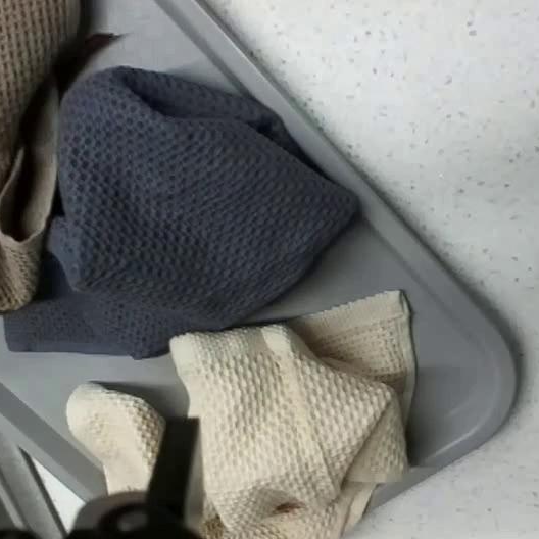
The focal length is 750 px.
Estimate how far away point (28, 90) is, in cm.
37.8
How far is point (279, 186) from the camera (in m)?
0.355
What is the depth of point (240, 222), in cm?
36.5
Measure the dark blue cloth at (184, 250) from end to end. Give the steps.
True size ≈ 15.0 cm
Edges: (156, 355), (226, 93)
Apparent size = √((226 − 156)² + (355 − 93)²) = 271 px
